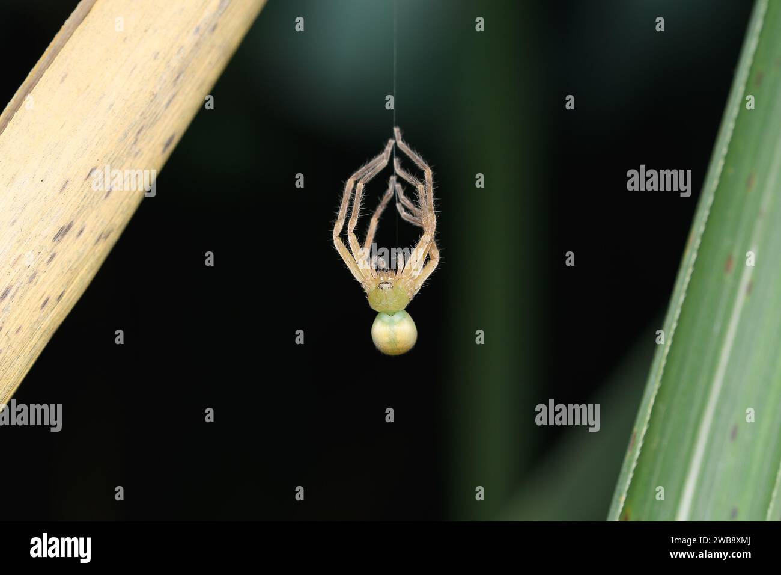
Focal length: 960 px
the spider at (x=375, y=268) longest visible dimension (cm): 2.0
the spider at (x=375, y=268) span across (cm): 0.9
